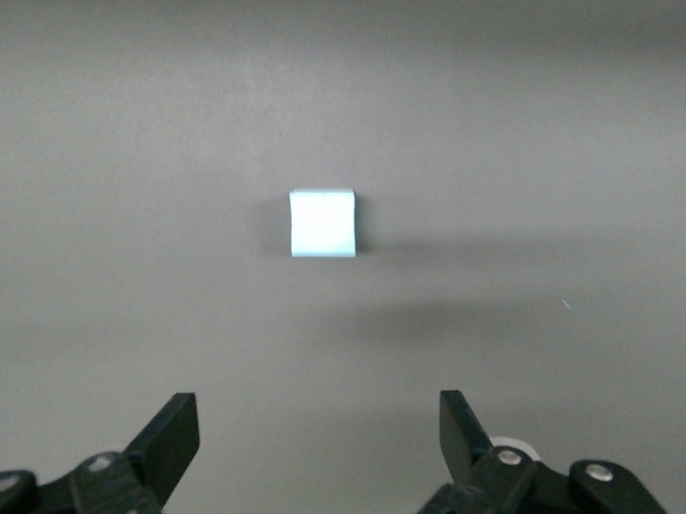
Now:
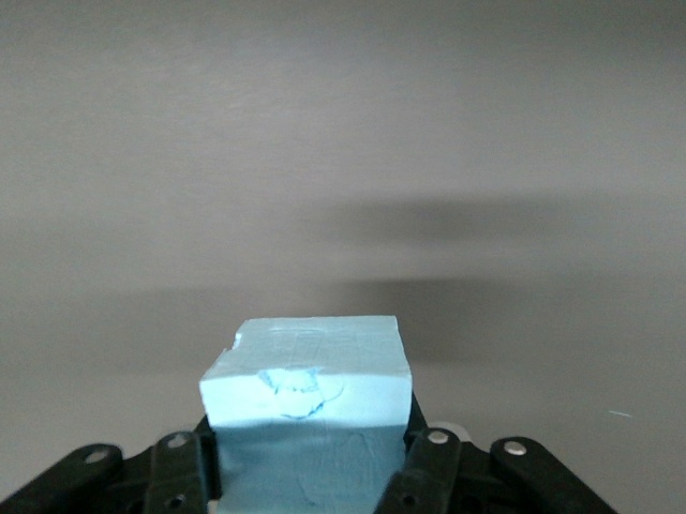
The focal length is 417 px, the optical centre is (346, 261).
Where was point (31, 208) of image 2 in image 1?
[169, 160]
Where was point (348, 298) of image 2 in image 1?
[378, 221]
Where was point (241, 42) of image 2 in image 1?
[314, 53]
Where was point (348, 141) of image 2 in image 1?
[380, 116]
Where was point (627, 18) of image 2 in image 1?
[551, 42]
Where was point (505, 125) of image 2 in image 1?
[479, 107]
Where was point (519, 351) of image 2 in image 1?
[492, 258]
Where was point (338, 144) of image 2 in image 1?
[373, 118]
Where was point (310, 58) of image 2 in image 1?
[357, 64]
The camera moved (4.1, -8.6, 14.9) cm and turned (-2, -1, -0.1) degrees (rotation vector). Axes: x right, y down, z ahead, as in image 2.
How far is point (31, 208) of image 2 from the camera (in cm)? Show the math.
Match in image 1: (169, 160)
Lens distortion: small
With the camera's turn undone = (169, 160) rotated by (2, 1, 0.1) degrees = (176, 145)
Disparity in x = 176 − 31 = 145 px
Pixels from centre = 176 − 346 = -170 px
Depth = (focal length × move right − pixels from centre × move ahead) ÷ disparity = (417 × 4.1 − (-170) × 14.9) ÷ 145 = (1709.7 − (-2533)) ÷ 145 = 4242.7 ÷ 145 = 29.3 cm
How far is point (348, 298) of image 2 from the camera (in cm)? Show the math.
Match in image 1: (378, 221)
Lens distortion: small
With the camera's turn undone = (378, 221) rotated by (2, 1, 0.1) degrees = (386, 206)
Disparity in y = 206 − 298 = -92 px
Pixels from centre = 206 − 261 = -55 px
Depth = (focal length × move down − pixels from centre × move ahead) ÷ disparity = (417 × (-8.6) − (-55) × 14.9) ÷ (-92) = (-3586.2 − (-819.5)) ÷ (-92) = -2766.7 ÷ (-92) = 30.1 cm
